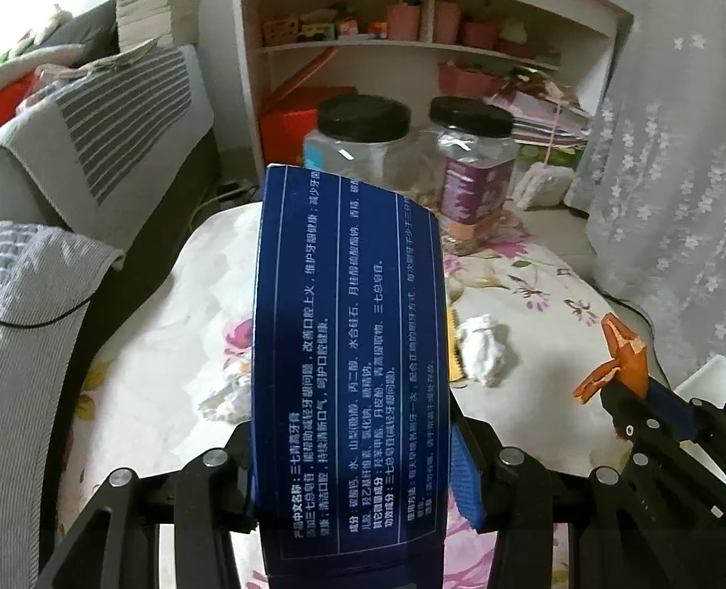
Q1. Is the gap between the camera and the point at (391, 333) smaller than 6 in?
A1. yep

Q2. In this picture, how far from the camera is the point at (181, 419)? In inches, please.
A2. 9.5 in

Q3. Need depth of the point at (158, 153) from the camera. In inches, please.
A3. 22.8 in

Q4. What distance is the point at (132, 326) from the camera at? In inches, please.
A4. 12.6 in

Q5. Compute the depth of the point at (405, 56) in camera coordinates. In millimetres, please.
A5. 920 mm

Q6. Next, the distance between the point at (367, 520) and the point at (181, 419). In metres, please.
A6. 0.236 m

